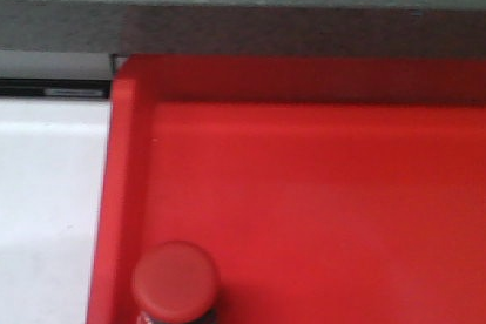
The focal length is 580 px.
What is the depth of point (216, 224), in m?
0.342
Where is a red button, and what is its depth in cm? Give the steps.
Pixel: (176, 277)
Endpoints: (133, 282), (217, 282)
Span in the image = 217 - 133 = 84 px
True span: about 3.7 cm
Depth = focal length * true span / span in the image = 580 * 3.7 / 84 = 25.5 cm
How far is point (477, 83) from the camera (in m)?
0.348
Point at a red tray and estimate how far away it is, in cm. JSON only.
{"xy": [366, 217], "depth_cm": 34.2}
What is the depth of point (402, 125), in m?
0.364
